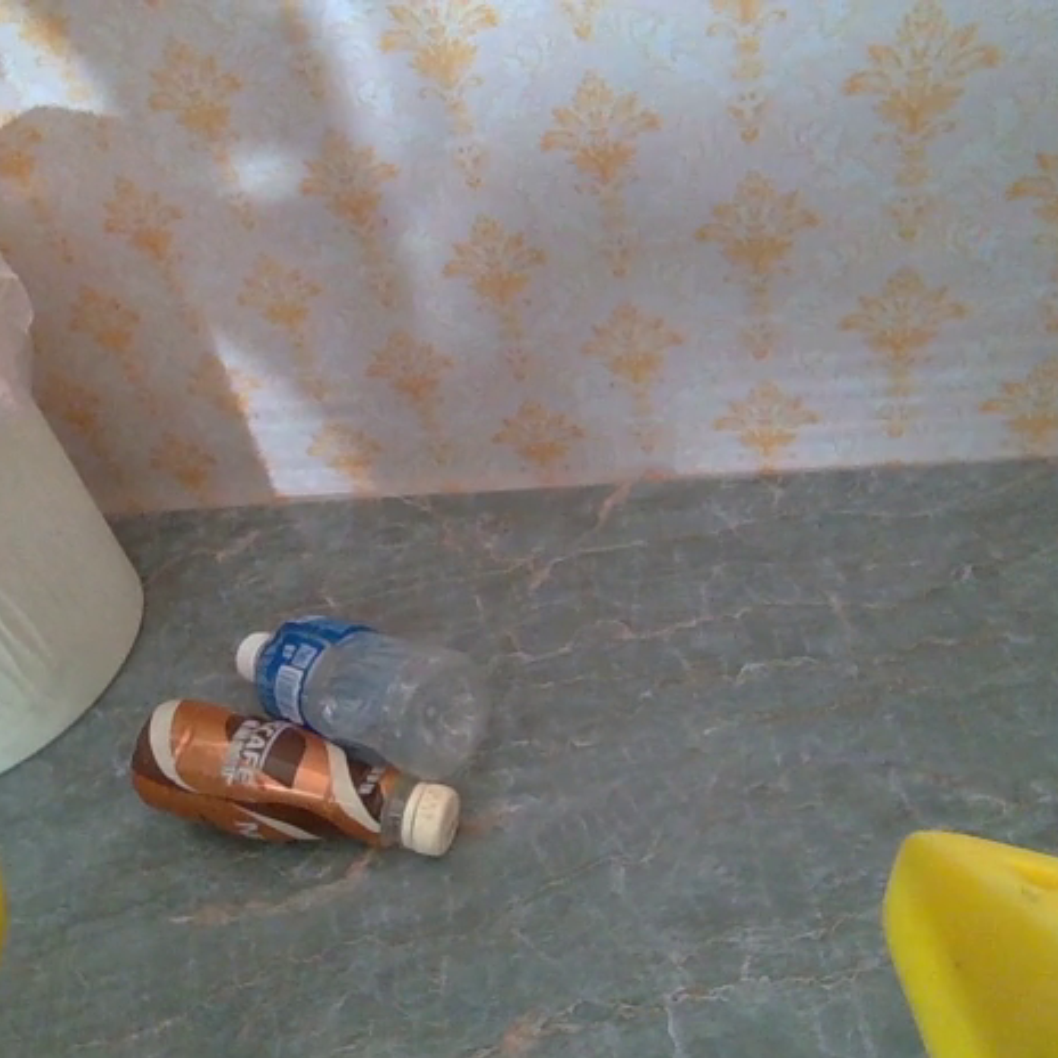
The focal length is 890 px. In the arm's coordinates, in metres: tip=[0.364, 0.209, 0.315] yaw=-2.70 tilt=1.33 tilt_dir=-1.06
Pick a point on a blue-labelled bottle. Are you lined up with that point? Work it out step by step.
Blue-labelled bottle: pixel (365, 687)
Spot straight below the gripper: below the picture
Offset right in the picture: about -0.105 m
Offset up in the picture: about 0.233 m
Picture right, in the arm's axes = (cos(yaw), sin(yaw)) = (cos(-2.70), sin(-2.70)) = (-0.904, -0.427)
Picture up, in the arm's axes = (-sin(yaw), cos(yaw)) = (0.427, -0.904)
Move = offset right * picture right + offset up * picture up = -0.105 * (-0.904, -0.427) + 0.233 * (0.427, -0.904) = (0.194, -0.166) m
Goal = tip + move = (0.364, 0.209) + (0.194, -0.166) = (0.558, 0.043) m
Length of the move = sqrt(0.194^2 + (-0.166)^2) = 0.255 m
Lined up (within 0.02 m)? 0.255 >= 0.02, so no
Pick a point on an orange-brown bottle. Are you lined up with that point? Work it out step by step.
Orange-brown bottle: pixel (283, 778)
Spot straight below the gripper: below the picture
Offset right in the picture: about -0.151 m
Offset up in the picture: about 0.201 m
Picture right, in the arm's axes = (cos(yaw), sin(yaw)) = (cos(-2.70), sin(-2.70)) = (-0.904, -0.427)
Picture up, in the arm's axes = (-sin(yaw), cos(yaw)) = (0.427, -0.904)
Move = offset right * picture right + offset up * picture up = -0.151 * (-0.904, -0.427) + 0.201 * (0.427, -0.904) = (0.222, -0.117) m
Goal = tip + move = (0.364, 0.209) + (0.222, -0.117) = (0.586, 0.092) m
Length of the move = sqrt(0.222^2 + (-0.117)^2) = 0.251 m
Lined up (within 0.02 m)? 0.251 >= 0.02, so no
